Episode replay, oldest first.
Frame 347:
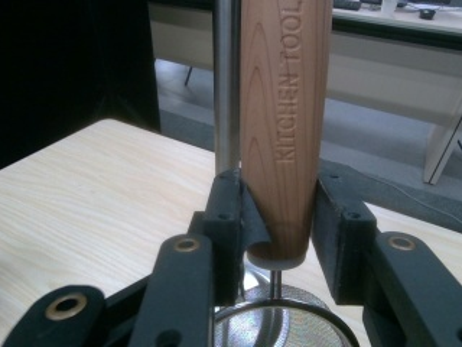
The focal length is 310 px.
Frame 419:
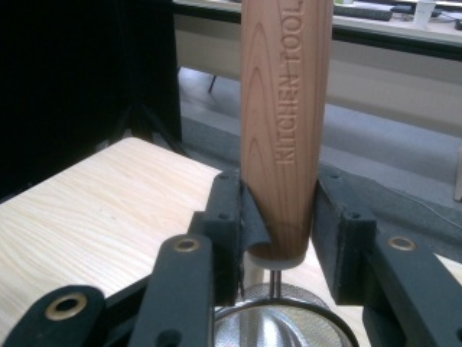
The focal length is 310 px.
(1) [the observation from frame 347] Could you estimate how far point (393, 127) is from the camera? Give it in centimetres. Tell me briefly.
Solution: 209.2 cm from the camera.
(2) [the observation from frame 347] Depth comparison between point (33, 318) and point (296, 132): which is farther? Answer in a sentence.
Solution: Point (296, 132) is the more distant one.
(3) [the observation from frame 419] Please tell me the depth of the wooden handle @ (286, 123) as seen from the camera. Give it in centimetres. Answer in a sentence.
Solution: The camera is 8.7 cm from the wooden handle @ (286, 123).
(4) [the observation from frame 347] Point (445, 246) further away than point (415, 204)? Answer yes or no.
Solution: No
